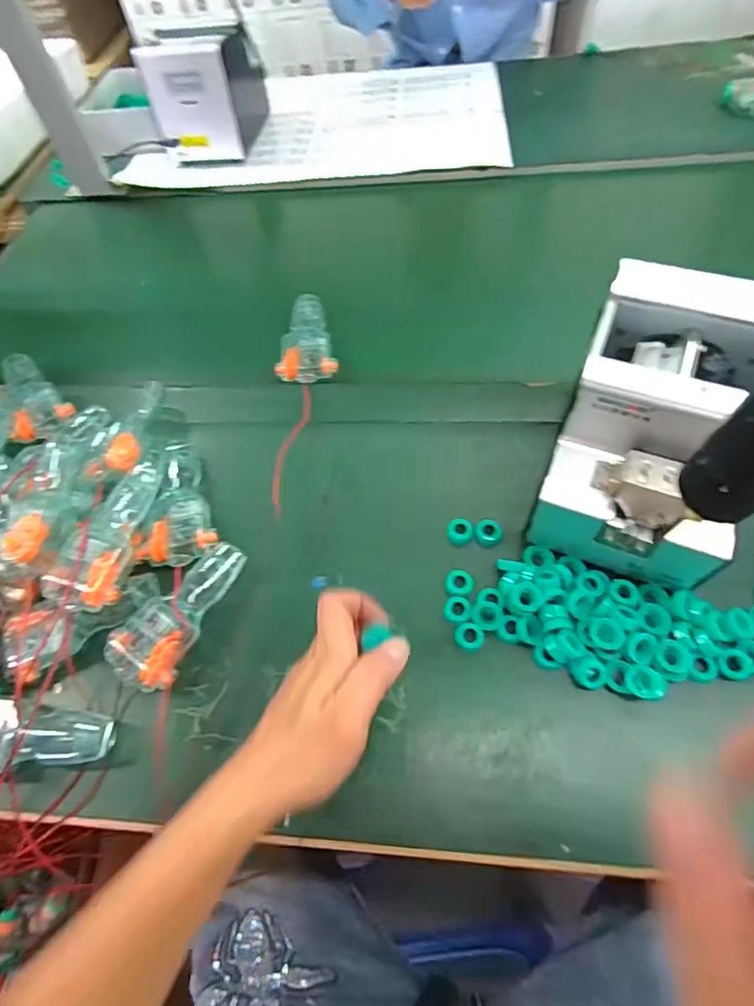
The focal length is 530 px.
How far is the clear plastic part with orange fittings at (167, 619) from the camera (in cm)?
42.7
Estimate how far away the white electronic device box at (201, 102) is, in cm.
81.3
